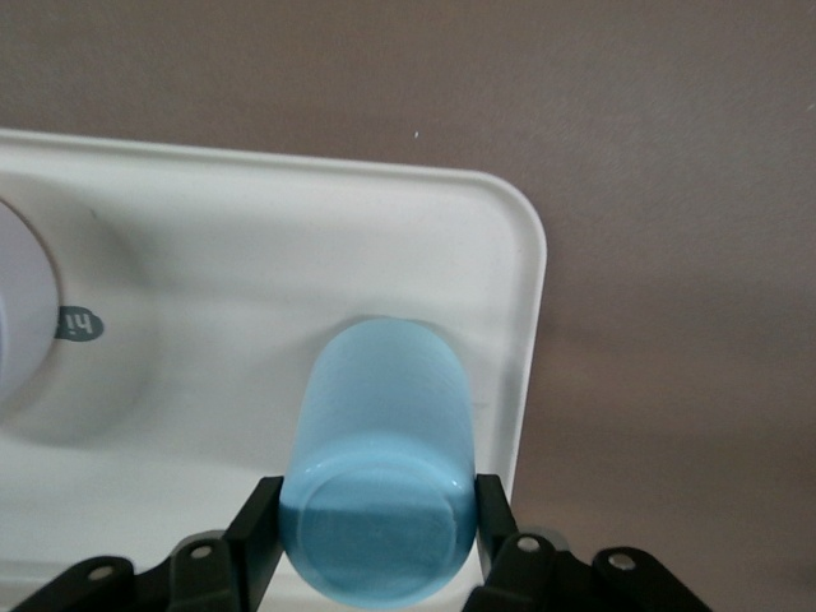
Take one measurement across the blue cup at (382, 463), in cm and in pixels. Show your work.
True size ~ 5.3 cm
Endpoints: (290, 463), (473, 463)
Apparent size = 473 - 290 = 183 px
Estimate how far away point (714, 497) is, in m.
0.245
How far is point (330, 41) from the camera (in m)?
0.192
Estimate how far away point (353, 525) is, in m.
0.134
